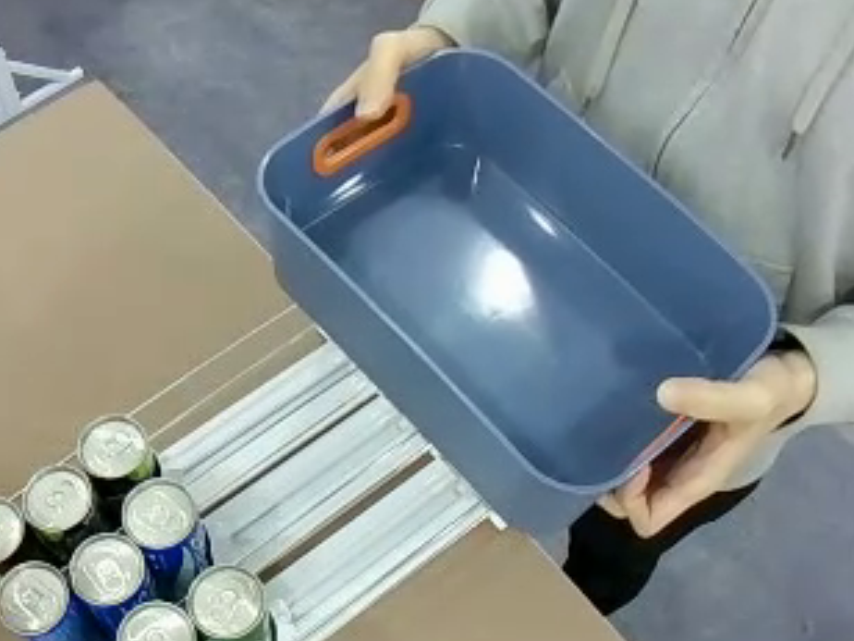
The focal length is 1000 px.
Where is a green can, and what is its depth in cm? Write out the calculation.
Position in the image: (228, 609)
Endpoints: (198, 632), (267, 609)
Apparent size = sqrt((267 - 198)^2 + (632 - 609)^2) = 73 px
True size: about 4.7 cm
Distance = focal length * true size / apparent size = 1000 * 4.7 / 73 = 64.4 cm
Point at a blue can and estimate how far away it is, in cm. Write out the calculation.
Position in the image: (162, 520)
Endpoints: (144, 552), (202, 519)
Apparent size = sqrt((202 - 144)^2 + (552 - 519)^2) = 67 px
True size: about 4.5 cm
Distance = focal length * true size / apparent size = 1000 * 4.5 / 67 = 67.2 cm
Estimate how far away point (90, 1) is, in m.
2.366
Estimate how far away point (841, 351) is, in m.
0.537
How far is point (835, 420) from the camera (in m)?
0.558
